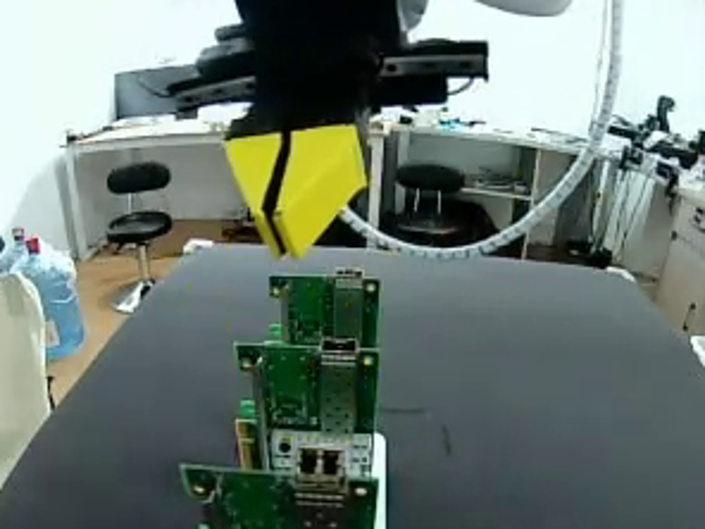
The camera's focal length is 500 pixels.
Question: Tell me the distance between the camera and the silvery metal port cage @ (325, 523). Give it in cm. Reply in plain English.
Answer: Its depth is about 14.1 cm.

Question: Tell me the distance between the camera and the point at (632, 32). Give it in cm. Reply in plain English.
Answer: Its depth is about 249.0 cm.

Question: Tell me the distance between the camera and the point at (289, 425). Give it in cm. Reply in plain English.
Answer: Its depth is about 23.1 cm.

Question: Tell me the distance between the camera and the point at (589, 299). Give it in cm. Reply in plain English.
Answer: Its depth is about 63.2 cm.

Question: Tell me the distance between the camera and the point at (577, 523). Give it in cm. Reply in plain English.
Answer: Its depth is about 29.1 cm.

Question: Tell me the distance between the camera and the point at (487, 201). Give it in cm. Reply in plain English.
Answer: Its depth is about 284.1 cm.

